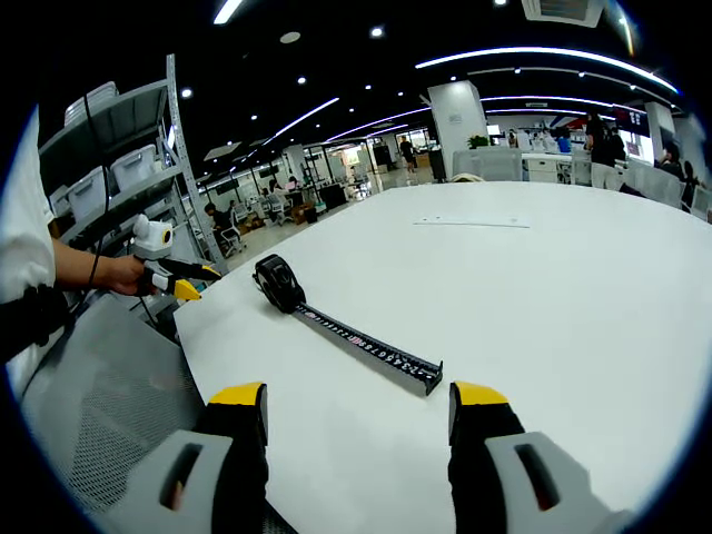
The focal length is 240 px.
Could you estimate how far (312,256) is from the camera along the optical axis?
566 mm

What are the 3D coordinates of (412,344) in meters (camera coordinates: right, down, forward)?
(0.056, 0.071, 0.237)

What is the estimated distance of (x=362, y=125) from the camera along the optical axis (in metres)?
5.05

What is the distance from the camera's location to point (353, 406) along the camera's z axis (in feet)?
0.62

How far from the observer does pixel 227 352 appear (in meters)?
0.30

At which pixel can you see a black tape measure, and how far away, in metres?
(277,282), 0.340 metres

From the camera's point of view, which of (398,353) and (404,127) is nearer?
(398,353)

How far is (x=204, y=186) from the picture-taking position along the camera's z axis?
15.173ft

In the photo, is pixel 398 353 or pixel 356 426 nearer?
pixel 356 426

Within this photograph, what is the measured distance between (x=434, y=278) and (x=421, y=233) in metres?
0.21

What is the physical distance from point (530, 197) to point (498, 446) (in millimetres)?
765

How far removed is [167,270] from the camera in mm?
313

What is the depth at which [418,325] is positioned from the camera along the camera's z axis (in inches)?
10.22

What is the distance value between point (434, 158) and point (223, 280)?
538.0 cm

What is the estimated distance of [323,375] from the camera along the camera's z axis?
0.23m

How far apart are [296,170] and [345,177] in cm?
123.8

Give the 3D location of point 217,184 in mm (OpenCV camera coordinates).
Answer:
(-3511, -2302, 4762)

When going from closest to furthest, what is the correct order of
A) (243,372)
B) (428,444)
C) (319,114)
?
(428,444) < (243,372) < (319,114)
